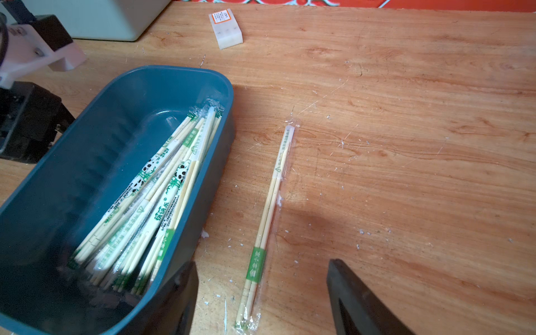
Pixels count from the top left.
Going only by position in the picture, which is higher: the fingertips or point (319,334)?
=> The fingertips
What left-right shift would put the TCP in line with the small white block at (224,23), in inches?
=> Left 3.1 inches
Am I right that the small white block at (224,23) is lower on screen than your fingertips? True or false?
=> False
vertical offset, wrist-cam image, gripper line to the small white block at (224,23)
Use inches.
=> Up 6.0 inches
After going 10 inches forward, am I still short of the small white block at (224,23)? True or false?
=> True
